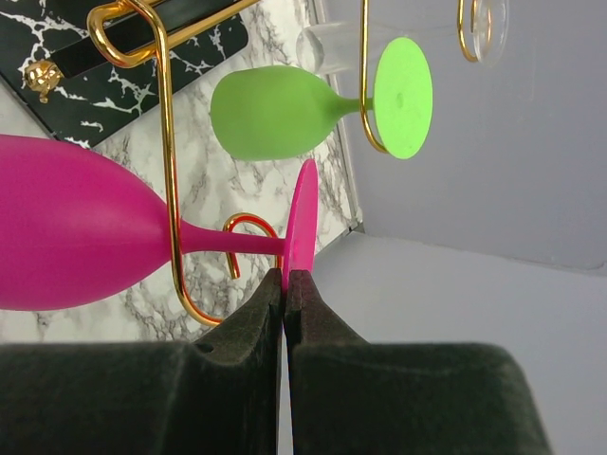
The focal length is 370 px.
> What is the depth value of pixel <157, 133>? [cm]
Maybe 42.3cm.
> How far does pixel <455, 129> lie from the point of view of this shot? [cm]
The depth is 56.0cm.
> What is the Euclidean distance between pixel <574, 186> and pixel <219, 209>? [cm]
Just about 47.6cm.
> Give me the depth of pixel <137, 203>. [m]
Looks like 0.154m.
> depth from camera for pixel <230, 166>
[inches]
It's roughly 19.8in from the lens.
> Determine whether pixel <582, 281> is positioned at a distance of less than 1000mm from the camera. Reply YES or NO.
YES
